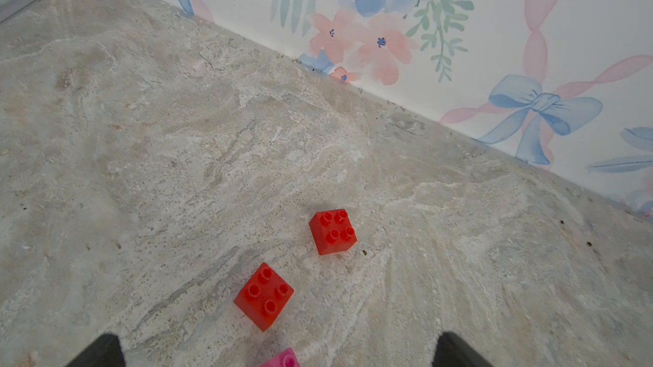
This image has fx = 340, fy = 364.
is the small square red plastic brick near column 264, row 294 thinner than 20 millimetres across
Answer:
No
